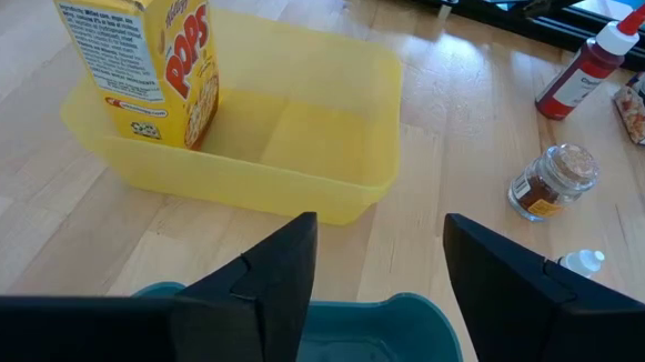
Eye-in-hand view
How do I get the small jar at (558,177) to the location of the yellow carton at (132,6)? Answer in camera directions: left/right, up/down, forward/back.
left 0.243 m, up 0.078 m, back 0.096 m
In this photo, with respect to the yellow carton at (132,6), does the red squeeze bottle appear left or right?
right
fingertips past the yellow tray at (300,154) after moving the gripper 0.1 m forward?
no
